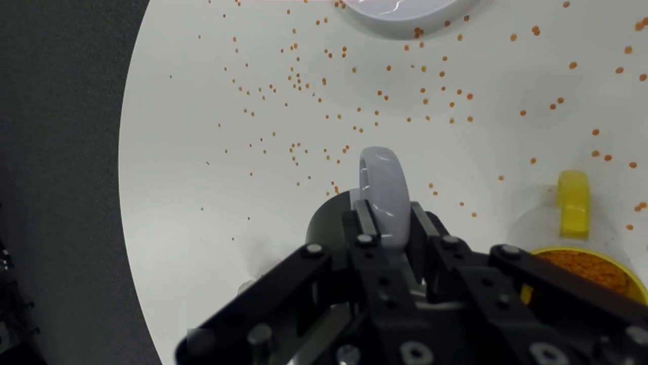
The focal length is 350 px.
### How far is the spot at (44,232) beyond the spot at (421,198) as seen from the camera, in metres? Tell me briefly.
Around 2.486 m, I think.

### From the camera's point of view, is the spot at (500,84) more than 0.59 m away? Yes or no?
No.

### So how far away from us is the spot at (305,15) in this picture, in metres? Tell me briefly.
That's 0.379 m.

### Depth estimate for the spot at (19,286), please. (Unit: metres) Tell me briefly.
It's 3.510 m away.

